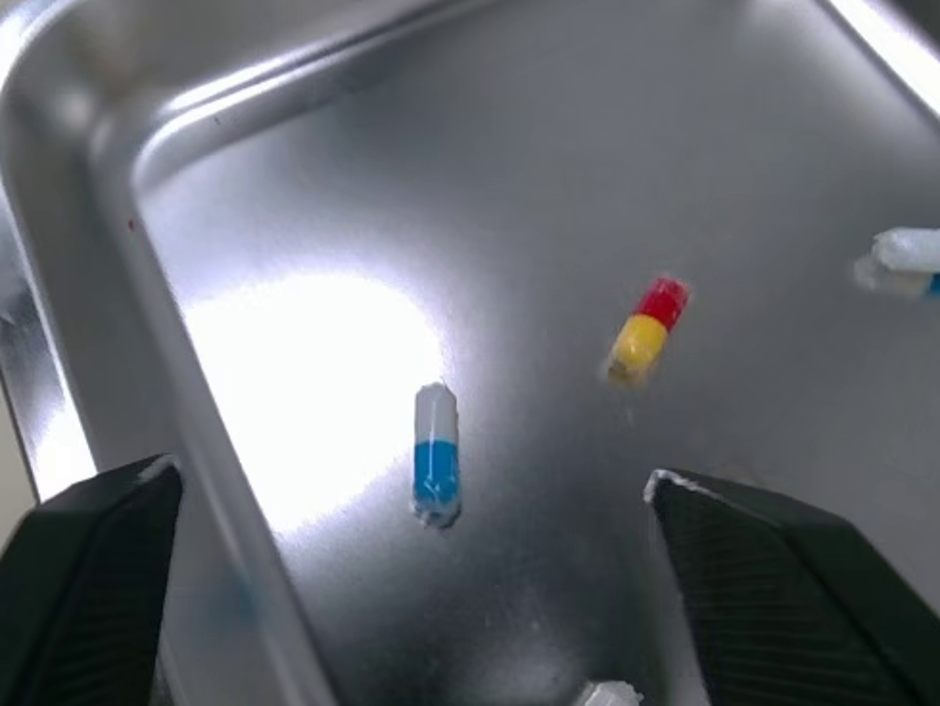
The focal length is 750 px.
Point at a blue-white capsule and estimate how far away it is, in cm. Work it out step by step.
Pixel: (436, 465)
Opposite edges: (436, 384), (436, 524)
Span in pixels = 524 - 384 = 140 px
Physical span: about 2.7 cm
Distance from the camera = focal length * physical span / span in pixels = 750 * 2.7 / 140 = 14.5 cm
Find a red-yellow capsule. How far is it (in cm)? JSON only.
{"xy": [645, 330], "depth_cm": 14.4}
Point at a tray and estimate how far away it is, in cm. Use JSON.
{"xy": [261, 202], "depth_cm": 16.5}
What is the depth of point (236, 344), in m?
0.152
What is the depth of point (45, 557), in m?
0.068
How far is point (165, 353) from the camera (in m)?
0.147
